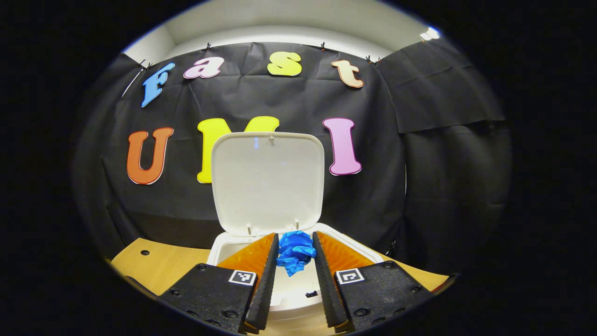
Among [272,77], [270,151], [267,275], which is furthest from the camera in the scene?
[272,77]

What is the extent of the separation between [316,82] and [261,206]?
748 mm

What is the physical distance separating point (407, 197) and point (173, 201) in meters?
1.087

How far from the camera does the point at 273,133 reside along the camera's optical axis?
21.5 centimetres

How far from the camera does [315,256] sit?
100 mm

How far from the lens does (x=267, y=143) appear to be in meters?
0.216

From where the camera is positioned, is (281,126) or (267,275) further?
(281,126)

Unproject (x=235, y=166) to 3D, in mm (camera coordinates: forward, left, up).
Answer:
(204, 89, 8)

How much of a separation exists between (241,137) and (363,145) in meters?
0.627

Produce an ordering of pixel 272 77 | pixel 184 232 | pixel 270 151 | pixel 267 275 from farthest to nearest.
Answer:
1. pixel 272 77
2. pixel 184 232
3. pixel 270 151
4. pixel 267 275

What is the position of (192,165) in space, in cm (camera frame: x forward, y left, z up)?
(46.0, 38.9, 2.5)

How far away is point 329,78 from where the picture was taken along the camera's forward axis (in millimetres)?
669

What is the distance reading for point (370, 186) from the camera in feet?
2.157

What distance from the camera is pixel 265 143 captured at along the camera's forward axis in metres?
0.215

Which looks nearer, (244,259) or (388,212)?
(244,259)

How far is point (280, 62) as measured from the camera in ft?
1.948

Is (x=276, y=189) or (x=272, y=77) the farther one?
(x=272, y=77)

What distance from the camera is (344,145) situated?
622mm

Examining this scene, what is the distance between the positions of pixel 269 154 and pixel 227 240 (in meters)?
0.165

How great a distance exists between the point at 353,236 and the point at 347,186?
278 mm

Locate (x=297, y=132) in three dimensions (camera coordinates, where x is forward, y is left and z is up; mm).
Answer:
(590, -2, 184)

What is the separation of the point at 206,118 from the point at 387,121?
3.043 feet

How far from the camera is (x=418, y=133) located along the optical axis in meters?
0.625
